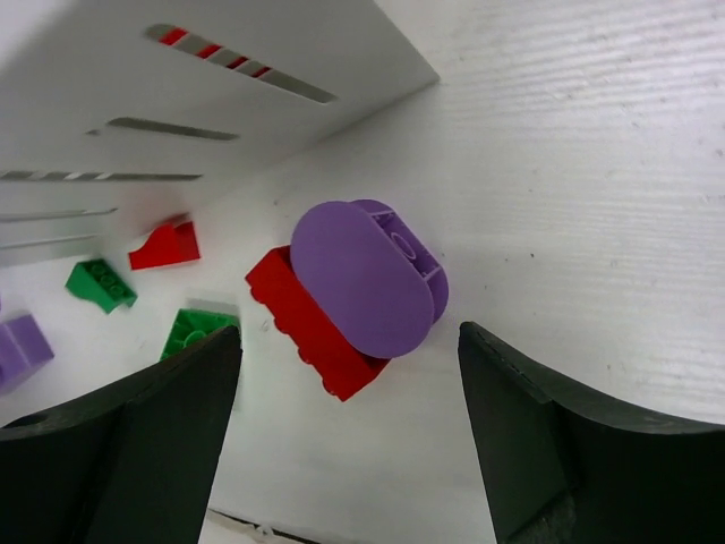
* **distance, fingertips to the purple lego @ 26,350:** 240mm
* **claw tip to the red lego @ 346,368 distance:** 28mm
